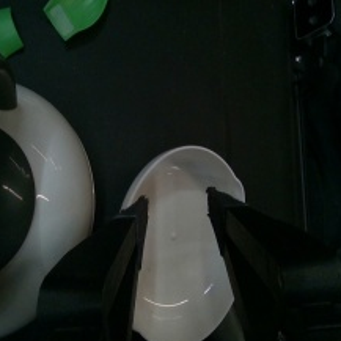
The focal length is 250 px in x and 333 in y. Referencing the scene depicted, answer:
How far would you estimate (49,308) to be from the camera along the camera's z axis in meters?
0.069

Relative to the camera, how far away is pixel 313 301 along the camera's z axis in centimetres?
7.2

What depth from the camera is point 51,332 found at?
0.227ft

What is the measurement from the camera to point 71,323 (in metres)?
0.069

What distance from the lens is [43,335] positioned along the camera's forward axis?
69 mm

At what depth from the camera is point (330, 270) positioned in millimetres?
72

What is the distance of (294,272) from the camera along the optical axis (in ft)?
0.236

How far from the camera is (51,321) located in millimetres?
69

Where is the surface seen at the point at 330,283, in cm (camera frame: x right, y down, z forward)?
(4.7, 2.5, 7.2)

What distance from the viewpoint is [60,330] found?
69 millimetres

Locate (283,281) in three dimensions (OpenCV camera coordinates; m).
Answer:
(0.033, 0.024, 0.071)
